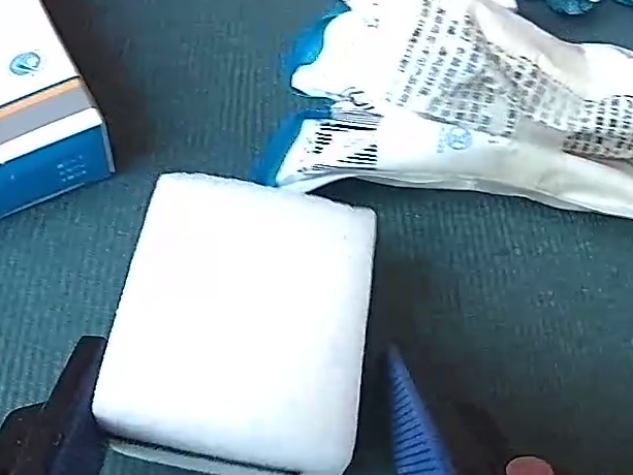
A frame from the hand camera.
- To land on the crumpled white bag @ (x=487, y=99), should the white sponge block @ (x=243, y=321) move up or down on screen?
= up
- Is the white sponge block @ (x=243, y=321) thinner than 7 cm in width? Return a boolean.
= true
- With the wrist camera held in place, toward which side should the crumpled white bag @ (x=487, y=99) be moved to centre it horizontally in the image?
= left
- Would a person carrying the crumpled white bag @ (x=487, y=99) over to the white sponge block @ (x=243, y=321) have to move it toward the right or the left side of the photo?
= left
